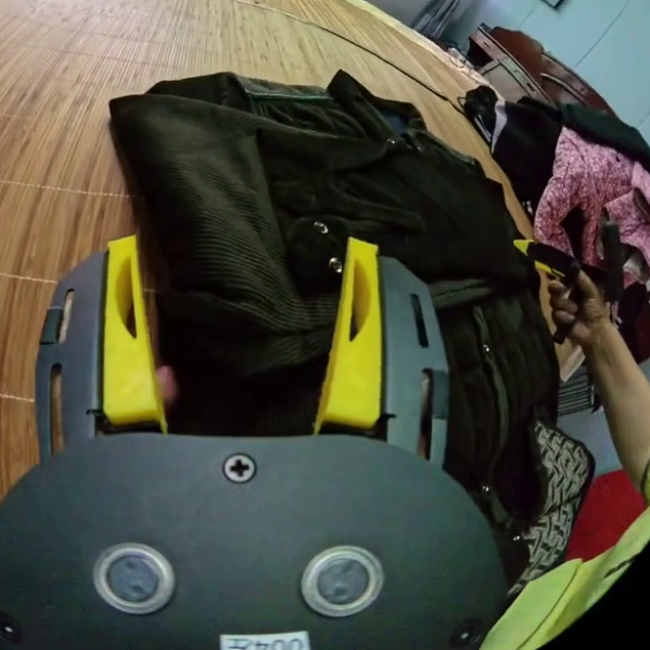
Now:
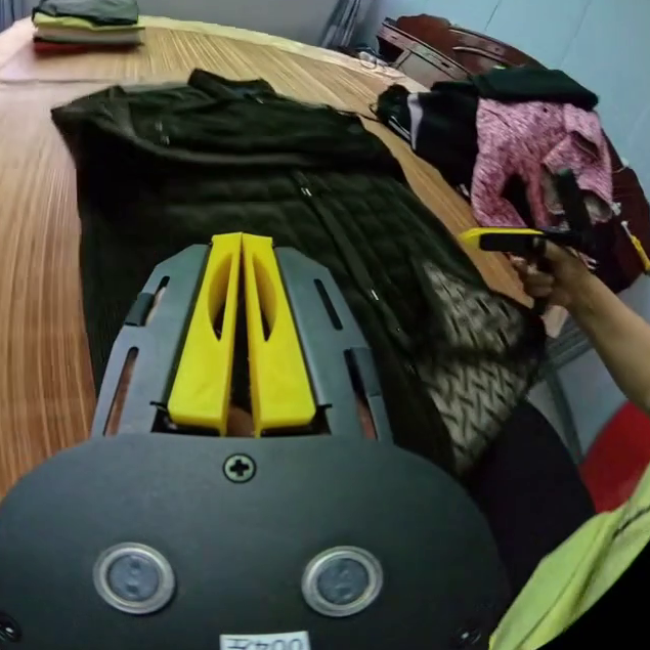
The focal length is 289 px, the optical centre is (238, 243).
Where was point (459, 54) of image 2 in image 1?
[544, 81]
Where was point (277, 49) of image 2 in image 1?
[376, 19]
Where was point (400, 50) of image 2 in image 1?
[489, 58]
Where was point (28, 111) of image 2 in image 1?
out of view
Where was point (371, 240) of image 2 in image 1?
[460, 212]
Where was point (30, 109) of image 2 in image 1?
out of view
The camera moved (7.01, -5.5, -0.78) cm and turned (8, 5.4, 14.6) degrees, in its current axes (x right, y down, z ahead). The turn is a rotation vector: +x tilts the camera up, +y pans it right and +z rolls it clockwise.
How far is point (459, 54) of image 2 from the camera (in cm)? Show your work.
Same point in image 1: (544, 81)
Lens distortion: too large to triangulate
Depth ≈ 118.1 cm
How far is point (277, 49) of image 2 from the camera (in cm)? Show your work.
Same point in image 1: (376, 19)
Lens distortion: too large to triangulate
Depth ≈ 97.6 cm
